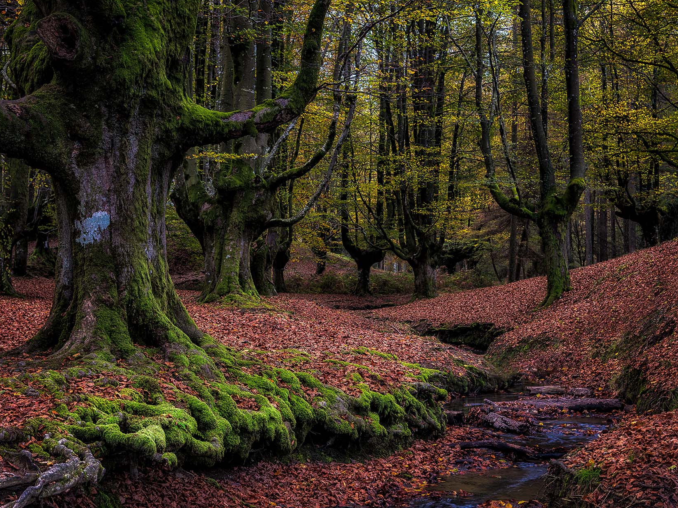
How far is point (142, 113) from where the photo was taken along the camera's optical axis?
7290 mm

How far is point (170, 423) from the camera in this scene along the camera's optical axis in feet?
18.0

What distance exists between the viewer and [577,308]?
594 inches

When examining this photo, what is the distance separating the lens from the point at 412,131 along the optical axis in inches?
1156

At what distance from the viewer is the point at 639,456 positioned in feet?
17.6

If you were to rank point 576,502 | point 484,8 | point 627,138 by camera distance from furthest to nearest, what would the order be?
point 627,138
point 484,8
point 576,502

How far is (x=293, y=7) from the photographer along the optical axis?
1795 centimetres

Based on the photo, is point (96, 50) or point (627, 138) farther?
point (627, 138)

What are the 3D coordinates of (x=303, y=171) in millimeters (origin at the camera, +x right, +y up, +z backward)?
(-1070, 2471, -16754)

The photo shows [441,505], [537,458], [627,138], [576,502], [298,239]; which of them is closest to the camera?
[576,502]

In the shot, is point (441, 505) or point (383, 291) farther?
point (383, 291)

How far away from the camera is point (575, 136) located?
16.6 meters

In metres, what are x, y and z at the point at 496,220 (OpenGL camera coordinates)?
(8.99, 1.90, -32.19)

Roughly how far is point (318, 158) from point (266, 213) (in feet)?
7.49

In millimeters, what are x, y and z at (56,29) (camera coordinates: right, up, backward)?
(-3256, 2584, -6341)

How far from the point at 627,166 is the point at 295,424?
21.5 meters

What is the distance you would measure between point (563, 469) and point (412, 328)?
13877 millimetres

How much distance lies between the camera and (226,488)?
5899 millimetres

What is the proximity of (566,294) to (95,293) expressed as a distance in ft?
45.4

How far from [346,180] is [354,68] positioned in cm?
1144

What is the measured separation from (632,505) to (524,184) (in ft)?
62.1

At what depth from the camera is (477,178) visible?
26064 mm
